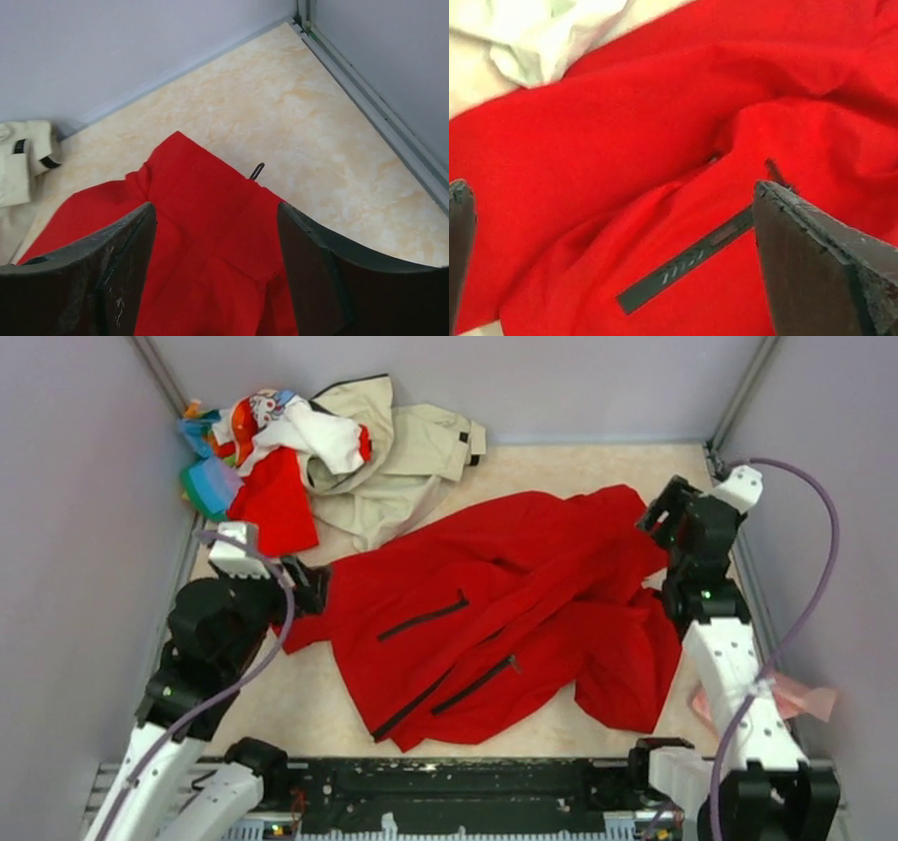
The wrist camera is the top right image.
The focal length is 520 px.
the red cloth at (619, 155) horizontal offset from tool tip ... right 3 mm
gripper advance needed to reach the red cloth at (619, 155) ... 179 mm
